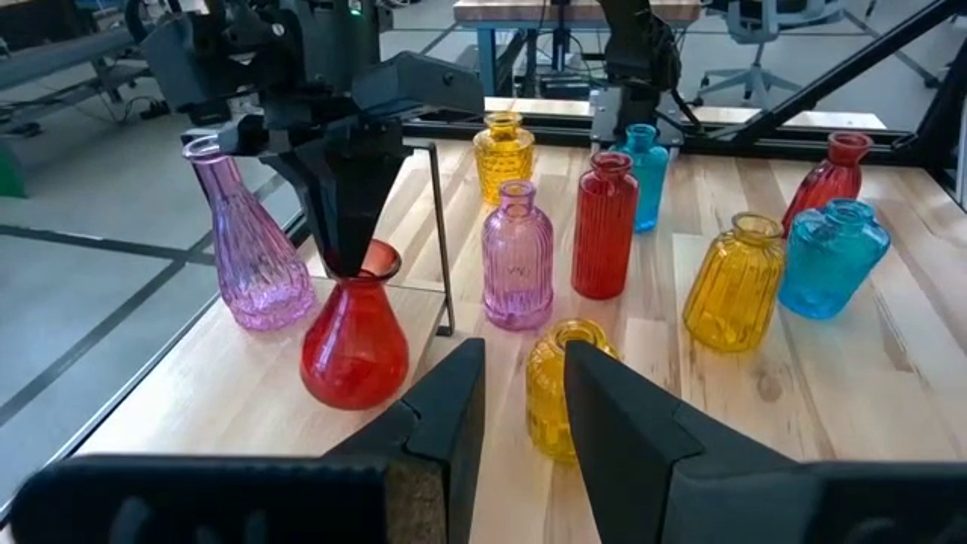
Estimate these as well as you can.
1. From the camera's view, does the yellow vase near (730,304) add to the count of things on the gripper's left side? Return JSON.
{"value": "no"}
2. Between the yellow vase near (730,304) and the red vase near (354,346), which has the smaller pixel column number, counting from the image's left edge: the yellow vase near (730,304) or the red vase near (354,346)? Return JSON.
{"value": "the red vase"}
